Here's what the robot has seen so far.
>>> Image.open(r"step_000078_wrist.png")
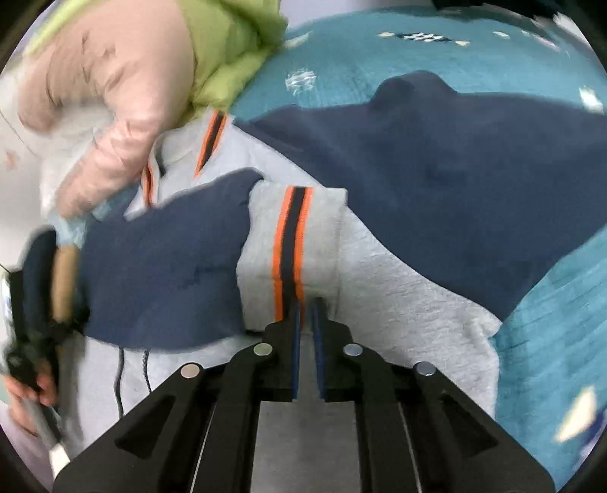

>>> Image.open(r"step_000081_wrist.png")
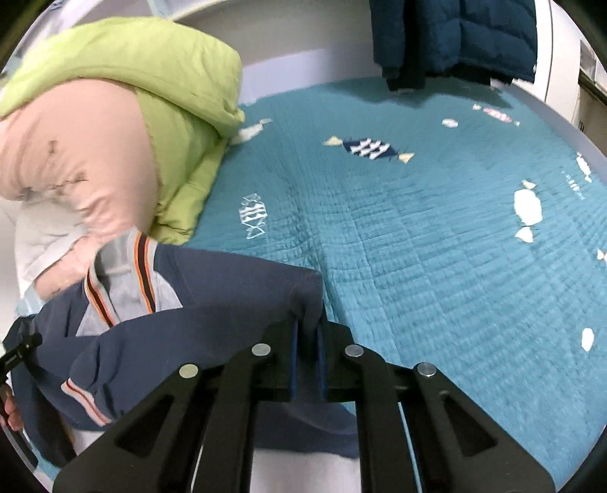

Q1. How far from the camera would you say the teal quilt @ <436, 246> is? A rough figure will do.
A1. about 0.26 m

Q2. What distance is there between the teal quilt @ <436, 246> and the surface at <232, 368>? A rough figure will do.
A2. about 0.28 m

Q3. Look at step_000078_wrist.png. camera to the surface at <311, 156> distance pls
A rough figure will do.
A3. about 0.16 m

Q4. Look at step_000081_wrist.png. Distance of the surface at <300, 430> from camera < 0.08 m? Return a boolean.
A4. false

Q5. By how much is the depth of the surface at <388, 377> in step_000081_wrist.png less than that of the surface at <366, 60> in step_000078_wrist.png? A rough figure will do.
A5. 0.17 m

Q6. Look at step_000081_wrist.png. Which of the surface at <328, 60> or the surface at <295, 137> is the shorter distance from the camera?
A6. the surface at <295, 137>

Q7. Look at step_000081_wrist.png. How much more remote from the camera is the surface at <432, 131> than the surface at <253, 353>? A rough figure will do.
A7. about 0.34 m

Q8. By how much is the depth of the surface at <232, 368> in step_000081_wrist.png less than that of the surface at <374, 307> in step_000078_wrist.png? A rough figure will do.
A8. 0.03 m

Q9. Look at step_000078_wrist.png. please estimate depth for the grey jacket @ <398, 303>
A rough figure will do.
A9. about 0.10 m

